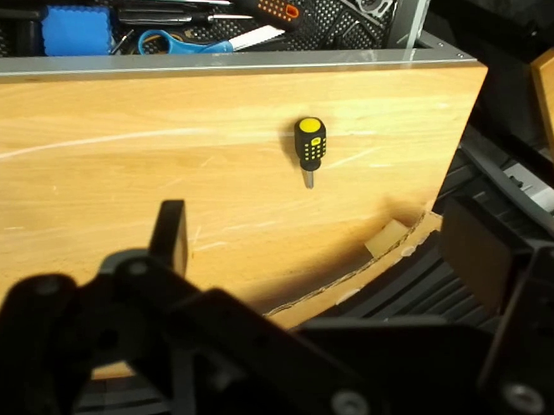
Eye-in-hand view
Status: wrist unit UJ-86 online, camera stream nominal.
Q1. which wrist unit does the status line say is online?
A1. The status line says wrist unit UJ-86 is online.

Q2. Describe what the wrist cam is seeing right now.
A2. The camera looks down past dark gripper jaws at a light wooden surface with a stubby black and yellow screwdriver on it. Along the top edge is a metal-edged compartment holding assorted tools, including something with blue handles. A torn cardboard edge and dark ridged material show at the lower right.

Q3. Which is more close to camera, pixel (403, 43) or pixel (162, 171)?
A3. pixel (162, 171)

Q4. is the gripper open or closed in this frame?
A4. The gripper is open, with its jaws spread well apart.

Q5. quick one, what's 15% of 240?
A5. 15% of 240 is 36.

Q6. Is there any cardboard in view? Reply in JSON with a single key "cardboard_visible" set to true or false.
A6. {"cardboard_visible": true}

